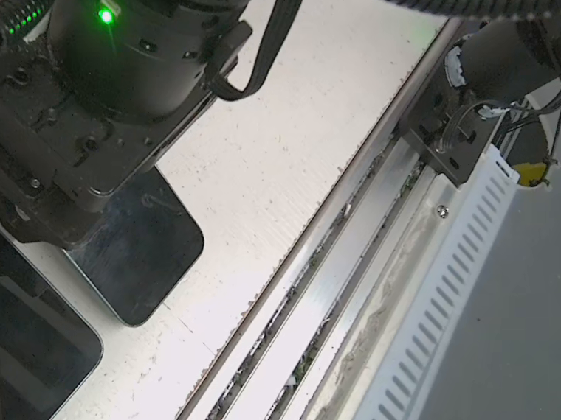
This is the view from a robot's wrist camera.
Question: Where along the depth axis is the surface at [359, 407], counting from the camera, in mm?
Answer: 327

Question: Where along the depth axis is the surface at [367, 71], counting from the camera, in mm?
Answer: 417

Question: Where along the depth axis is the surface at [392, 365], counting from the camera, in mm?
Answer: 350

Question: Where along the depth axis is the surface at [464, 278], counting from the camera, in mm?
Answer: 408

